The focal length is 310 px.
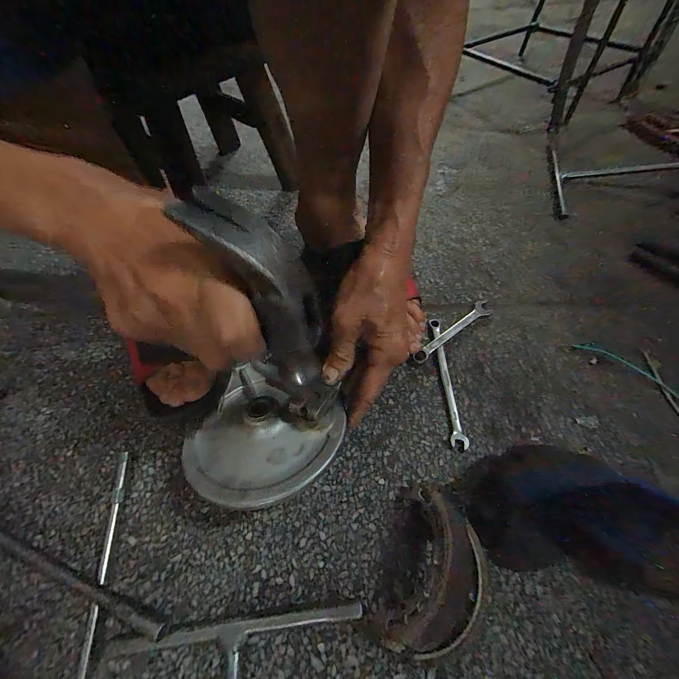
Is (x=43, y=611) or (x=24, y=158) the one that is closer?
(x=24, y=158)

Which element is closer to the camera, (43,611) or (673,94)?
(43,611)

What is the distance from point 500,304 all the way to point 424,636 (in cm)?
31.7

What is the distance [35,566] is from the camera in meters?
0.249

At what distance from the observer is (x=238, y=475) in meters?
0.218

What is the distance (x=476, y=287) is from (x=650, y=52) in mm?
495

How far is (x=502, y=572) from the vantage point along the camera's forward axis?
0.232m

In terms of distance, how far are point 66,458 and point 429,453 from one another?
343 millimetres

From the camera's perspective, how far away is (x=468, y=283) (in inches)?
14.76

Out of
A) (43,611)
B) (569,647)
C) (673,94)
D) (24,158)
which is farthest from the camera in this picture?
(673,94)

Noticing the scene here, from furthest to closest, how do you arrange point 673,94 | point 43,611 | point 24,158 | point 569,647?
point 673,94, point 43,611, point 569,647, point 24,158

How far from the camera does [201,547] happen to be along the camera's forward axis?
9.84 inches

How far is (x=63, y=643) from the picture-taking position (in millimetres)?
225

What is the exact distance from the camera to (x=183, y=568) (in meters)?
0.244

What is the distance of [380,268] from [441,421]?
16.0 cm

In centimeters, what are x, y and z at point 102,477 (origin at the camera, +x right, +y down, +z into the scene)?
(-21.8, 12.7, 28.1)

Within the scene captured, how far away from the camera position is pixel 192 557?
24.7 centimetres

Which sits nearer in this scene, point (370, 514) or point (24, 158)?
point (24, 158)

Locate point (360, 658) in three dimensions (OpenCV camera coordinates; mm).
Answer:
(15, 221, 212)

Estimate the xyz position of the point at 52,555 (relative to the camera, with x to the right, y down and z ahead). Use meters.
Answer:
(-0.238, 0.179, 0.253)

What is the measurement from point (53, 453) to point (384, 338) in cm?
33.6

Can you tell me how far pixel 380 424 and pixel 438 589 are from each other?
128mm

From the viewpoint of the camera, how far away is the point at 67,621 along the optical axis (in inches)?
9.11
